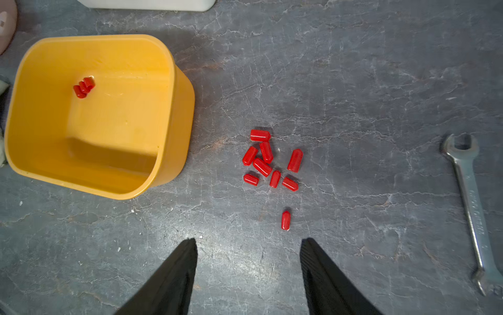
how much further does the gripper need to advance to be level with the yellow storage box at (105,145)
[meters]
0.180
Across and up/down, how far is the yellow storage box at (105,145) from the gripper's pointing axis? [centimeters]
21.9 to the left, 2.3 down
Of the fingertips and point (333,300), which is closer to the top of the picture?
the fingertips
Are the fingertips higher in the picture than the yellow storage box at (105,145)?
no
